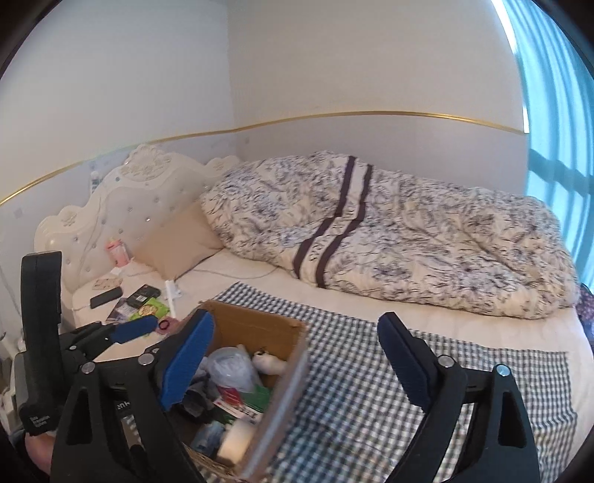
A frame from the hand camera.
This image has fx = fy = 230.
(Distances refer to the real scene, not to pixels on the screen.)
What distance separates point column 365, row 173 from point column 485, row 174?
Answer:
Around 73.1 centimetres
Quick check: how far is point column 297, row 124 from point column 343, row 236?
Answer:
Around 97.7 centimetres
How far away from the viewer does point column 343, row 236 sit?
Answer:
Around 81.2 centimetres
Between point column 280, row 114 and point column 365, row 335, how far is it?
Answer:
Around 148.7 centimetres
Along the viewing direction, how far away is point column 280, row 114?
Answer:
Around 140.3 centimetres
